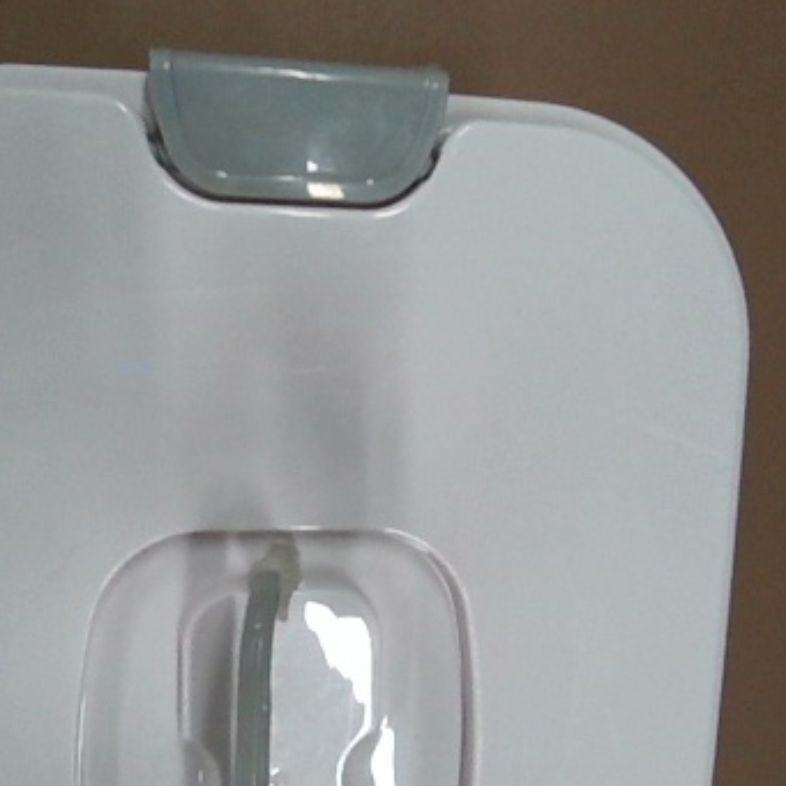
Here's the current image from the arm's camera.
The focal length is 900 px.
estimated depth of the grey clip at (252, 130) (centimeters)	19
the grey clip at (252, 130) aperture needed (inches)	1
